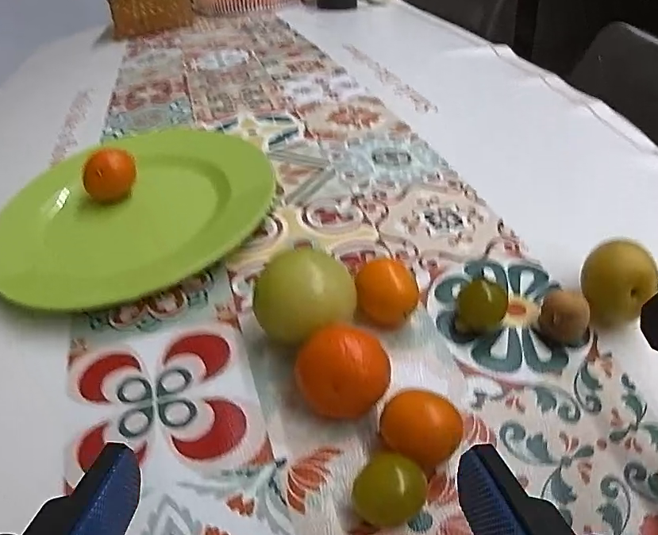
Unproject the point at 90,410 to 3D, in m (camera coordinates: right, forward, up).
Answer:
(-0.117, 0.212, -0.069)

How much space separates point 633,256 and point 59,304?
31.7 centimetres

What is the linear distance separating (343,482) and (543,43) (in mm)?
2182

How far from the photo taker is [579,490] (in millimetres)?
179

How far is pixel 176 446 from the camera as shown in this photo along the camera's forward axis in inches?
7.85

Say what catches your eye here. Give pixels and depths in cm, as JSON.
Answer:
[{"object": "loose fruits", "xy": [342, 370], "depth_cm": 19.2}, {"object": "green plate", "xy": [146, 251], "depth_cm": 29.8}]

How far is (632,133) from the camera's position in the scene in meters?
0.467

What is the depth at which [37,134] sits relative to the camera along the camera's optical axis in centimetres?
48.8

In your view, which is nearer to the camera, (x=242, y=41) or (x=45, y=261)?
(x=45, y=261)

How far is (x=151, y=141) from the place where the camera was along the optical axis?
39.4cm

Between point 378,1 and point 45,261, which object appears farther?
point 378,1

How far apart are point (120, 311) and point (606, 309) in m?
0.276

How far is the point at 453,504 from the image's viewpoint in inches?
7.02

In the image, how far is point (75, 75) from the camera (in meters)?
0.668

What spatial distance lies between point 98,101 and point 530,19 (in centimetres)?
186.5

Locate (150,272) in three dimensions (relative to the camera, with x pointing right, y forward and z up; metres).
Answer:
(-0.103, 0.269, -0.002)

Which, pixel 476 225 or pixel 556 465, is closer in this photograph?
pixel 556 465

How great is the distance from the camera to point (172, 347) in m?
0.243
